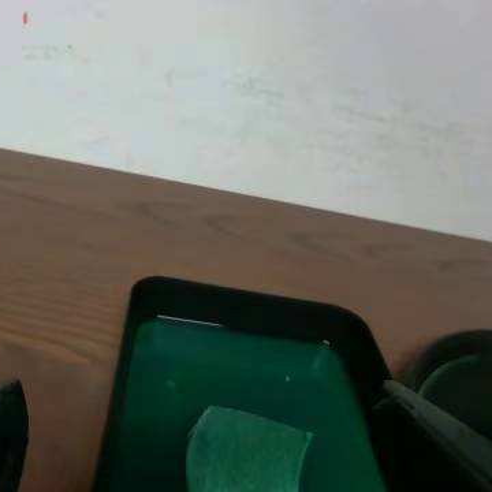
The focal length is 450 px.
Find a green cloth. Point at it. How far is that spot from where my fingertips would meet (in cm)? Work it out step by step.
Where the fingertips would meet: at (194, 403), depth ~ 9.5 cm
Green cloth: at (246, 450), depth ~ 24.2 cm
Ahead = object depth - fingertip depth = 24.2 - 9.5 = 14.7 cm
Right of the fingertips ~ 2.7 cm
Down from the fingertips ~ 7.8 cm
Straight-line distance = sqrt(ahead**2 + right**2 + down**2) = sqrt(14.7**2 + 2.7**2 + 7.8**2) = 16.9 cm
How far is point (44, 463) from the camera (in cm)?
24.6
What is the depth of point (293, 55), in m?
0.527
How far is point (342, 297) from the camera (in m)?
0.454
